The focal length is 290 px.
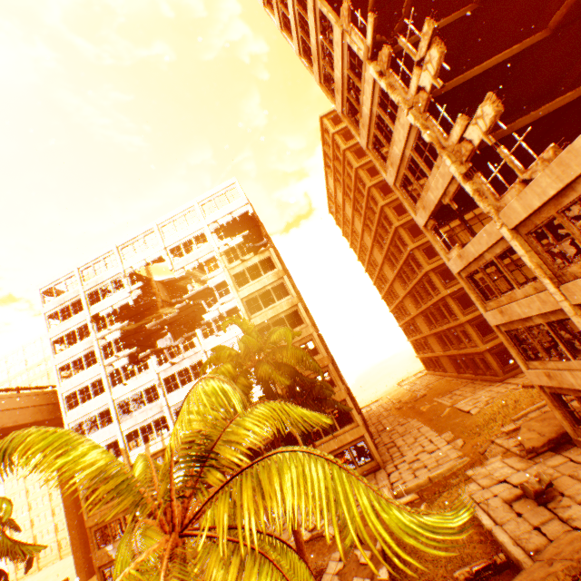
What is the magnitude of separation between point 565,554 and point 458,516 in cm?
720

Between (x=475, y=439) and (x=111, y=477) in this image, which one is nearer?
(x=111, y=477)

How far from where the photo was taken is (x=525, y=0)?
13516 millimetres

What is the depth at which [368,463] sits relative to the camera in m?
22.7

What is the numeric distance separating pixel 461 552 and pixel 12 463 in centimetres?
1365

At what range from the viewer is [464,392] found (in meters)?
29.9

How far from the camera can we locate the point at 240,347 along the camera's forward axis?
1178 centimetres

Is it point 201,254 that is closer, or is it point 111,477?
point 111,477

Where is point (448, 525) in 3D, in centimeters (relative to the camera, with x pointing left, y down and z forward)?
(-180, 269, 333)

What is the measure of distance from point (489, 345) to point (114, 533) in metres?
68.9

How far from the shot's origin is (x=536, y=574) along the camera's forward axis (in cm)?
718

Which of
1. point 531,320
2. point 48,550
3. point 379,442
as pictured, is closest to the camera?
point 531,320

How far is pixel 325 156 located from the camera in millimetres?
44969

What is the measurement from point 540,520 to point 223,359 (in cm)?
1327

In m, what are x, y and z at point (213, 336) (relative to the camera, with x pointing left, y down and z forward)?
(7.23, 4.32, 27.39)

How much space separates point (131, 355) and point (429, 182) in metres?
29.3

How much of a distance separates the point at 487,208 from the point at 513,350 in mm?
7314

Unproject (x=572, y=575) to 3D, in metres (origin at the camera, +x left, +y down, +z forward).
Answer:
(-6.38, 6.44, 6.58)

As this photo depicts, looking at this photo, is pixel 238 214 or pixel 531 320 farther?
pixel 238 214

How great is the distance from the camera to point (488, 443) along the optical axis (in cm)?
1659

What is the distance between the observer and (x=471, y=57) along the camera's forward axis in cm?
1519

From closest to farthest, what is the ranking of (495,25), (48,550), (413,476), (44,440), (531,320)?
(44,440), (531,320), (495,25), (413,476), (48,550)

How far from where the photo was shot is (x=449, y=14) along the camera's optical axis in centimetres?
1584
